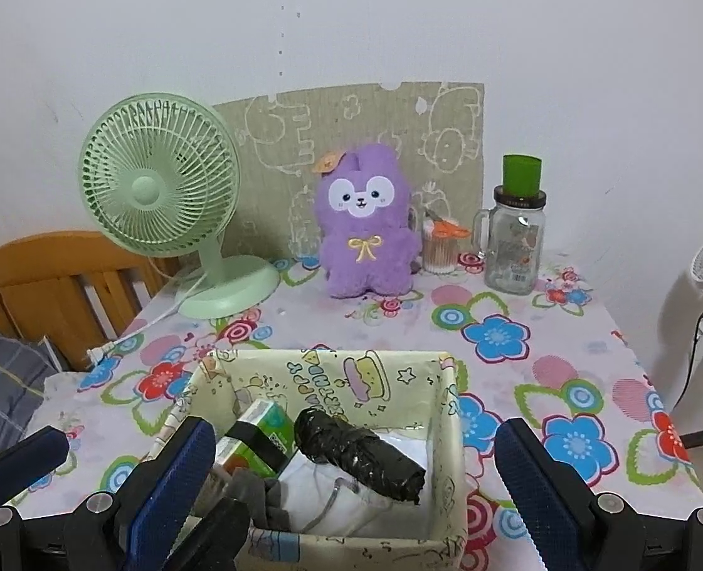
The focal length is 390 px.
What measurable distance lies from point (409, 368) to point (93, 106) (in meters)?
0.715

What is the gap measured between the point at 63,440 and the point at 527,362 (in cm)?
41.4

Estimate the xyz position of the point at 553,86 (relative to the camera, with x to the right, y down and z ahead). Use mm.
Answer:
(305, -312, 476)

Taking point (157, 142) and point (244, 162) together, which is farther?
point (244, 162)

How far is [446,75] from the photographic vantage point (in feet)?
1.632

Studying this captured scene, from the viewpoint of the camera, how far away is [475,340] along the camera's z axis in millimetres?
429

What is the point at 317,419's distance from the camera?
0.888 ft

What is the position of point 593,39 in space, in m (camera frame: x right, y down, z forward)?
(0.371, -0.393, 0.422)

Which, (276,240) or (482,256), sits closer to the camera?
(482,256)

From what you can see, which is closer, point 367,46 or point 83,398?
point 83,398

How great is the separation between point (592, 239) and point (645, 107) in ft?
0.865

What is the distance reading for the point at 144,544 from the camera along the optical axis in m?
0.059

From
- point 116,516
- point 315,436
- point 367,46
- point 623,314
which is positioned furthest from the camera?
point 623,314

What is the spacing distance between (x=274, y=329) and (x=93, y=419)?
0.260 metres

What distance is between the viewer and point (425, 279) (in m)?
0.560

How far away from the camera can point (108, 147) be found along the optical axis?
1.207 ft

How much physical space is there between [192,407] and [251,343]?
0.210 m

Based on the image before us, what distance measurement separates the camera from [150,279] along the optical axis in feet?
2.205

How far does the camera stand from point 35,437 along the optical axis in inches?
4.48

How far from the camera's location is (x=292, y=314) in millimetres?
515

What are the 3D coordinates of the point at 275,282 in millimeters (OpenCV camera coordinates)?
(-116, -4, 584)

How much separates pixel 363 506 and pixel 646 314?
2.420 feet

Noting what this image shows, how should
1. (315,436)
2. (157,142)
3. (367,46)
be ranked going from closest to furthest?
(315,436) < (157,142) < (367,46)
